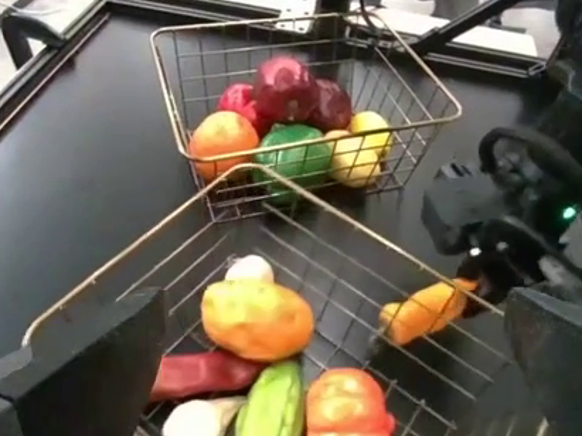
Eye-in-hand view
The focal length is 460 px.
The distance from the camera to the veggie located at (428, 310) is 378 mm.
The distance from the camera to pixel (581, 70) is 262 mm.
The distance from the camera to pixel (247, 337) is 340 mm.
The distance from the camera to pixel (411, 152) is 603 mm.
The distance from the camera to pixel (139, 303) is 94 mm.
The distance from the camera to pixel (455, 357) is 423 mm.
